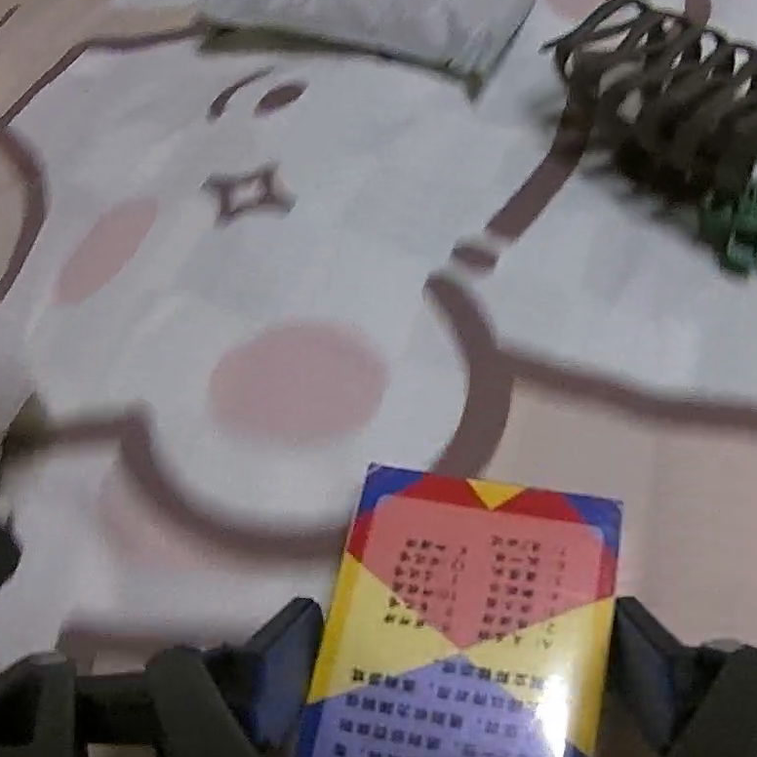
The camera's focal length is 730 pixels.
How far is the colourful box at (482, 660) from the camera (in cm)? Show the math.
Real size ≈ 5.0 cm
Edge pixels: (324, 637), (603, 678)
Size in the image = √((603 - 324)² + (678 - 637)²) = 282 px
Distance from the camera = focal length × real size / size in the image = 730 × 5.0 / 282 = 12.9 cm
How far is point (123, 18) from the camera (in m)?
0.292
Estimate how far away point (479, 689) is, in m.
0.120
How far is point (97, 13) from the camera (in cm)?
29.4
